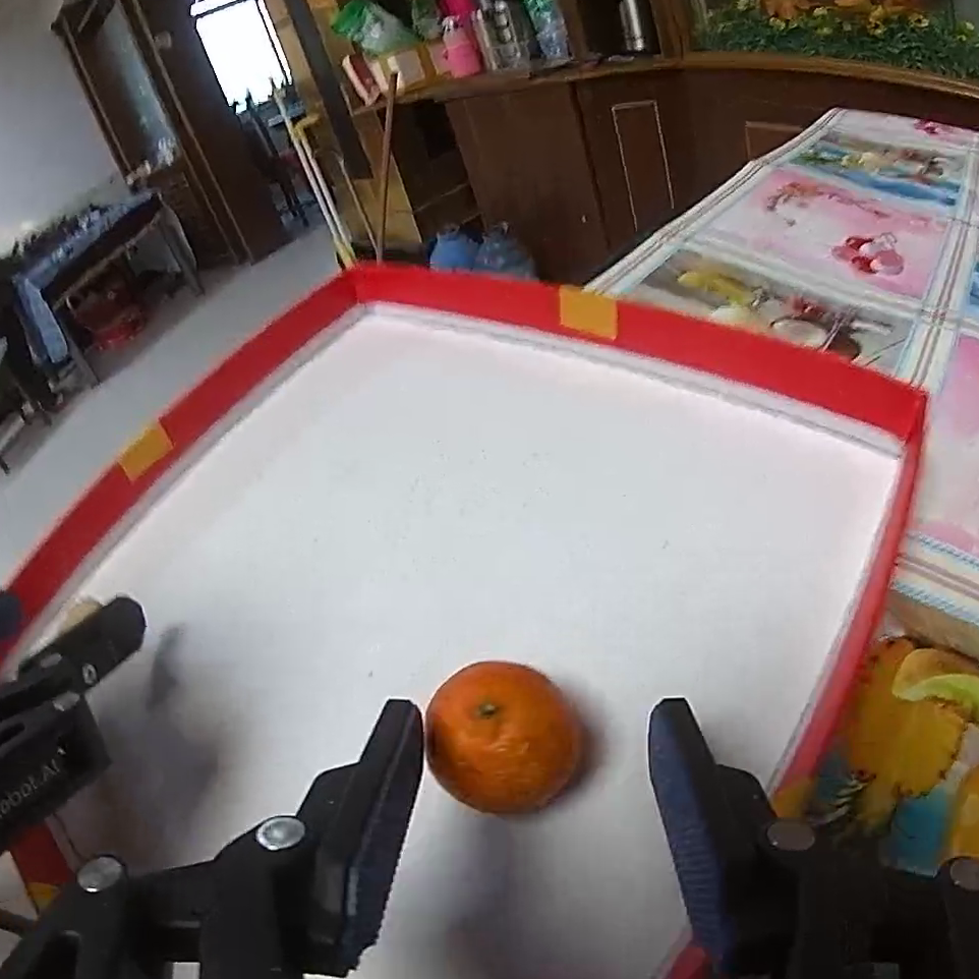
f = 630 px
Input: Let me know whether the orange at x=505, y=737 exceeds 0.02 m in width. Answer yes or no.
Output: Yes
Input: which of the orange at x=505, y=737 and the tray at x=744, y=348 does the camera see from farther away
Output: The tray sits farther back.
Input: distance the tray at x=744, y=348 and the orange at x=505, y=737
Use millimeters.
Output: About 146 mm.
